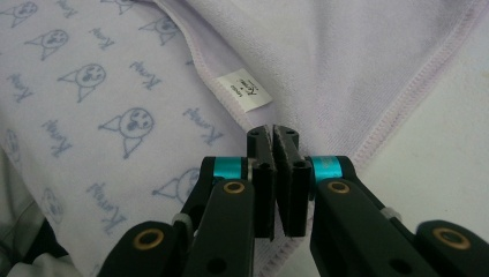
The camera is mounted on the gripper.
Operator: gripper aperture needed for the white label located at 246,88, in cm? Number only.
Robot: 1.5
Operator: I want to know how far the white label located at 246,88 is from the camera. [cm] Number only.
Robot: 14.4
